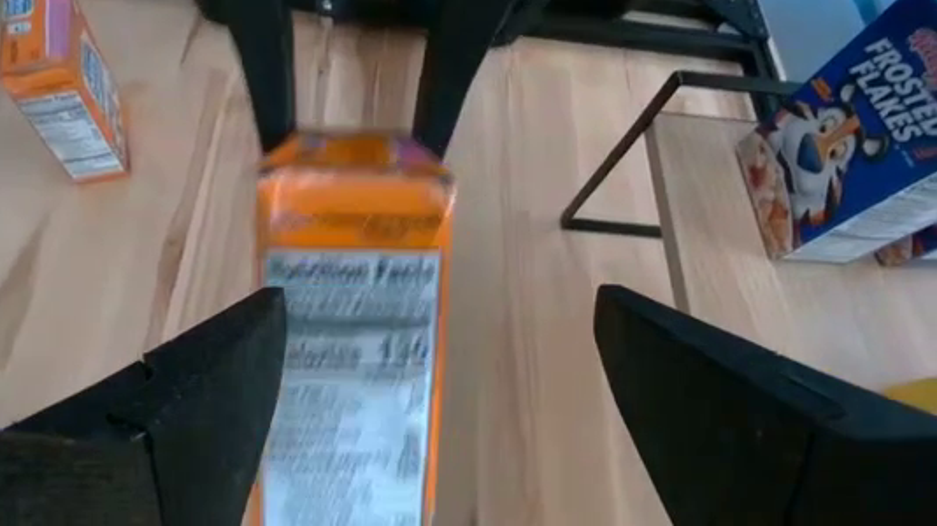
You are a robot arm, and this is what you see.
With columns numbered from the right edge, is the column shift that would bring the blue cereal box @ 841,158 to the centre negative or positive? Answer: positive
Which way does the blue cereal box @ 841,158 travel if it's shoved outward, away from the photo's middle, left or right? Answer: right
